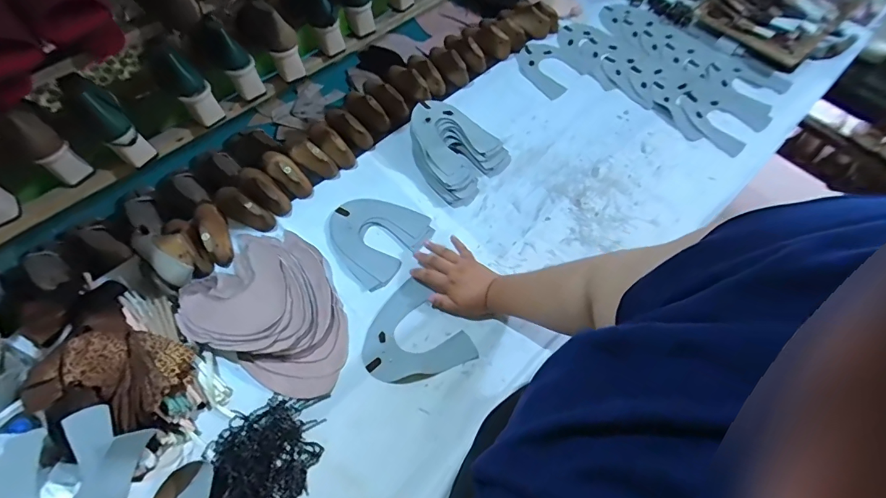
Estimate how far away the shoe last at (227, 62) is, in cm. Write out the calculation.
Edge pixels: (198, 23), (263, 95)
Actual size: about 17.2 cm
Apparent size = sqrt((263 - 198)^2 + (95 - 23)^2) = 97 px
Focal length: about 420 px
Depth = focal length * actual size / apparent size = 420 * 17.2 / 97 = 74.5 cm
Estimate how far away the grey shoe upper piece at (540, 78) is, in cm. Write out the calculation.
Edge pixels: (521, 51), (565, 91)
Actual size: about 14.4 cm
Apparent size = sqrt((565 - 521)^2 + (91 - 51)^2) = 59 px
Depth = focal length * actual size / apparent size = 420 * 14.4 / 59 = 102.5 cm
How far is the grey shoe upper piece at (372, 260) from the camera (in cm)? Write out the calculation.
Edge pixels: (427, 216), (361, 285)
Actual size: about 17.9 cm
Apparent size = sqrt((427 - 361)^2 + (285 - 216)^2) = 95 px
Depth = focal length * actual size / apparent size = 420 * 17.9 / 95 = 79.1 cm
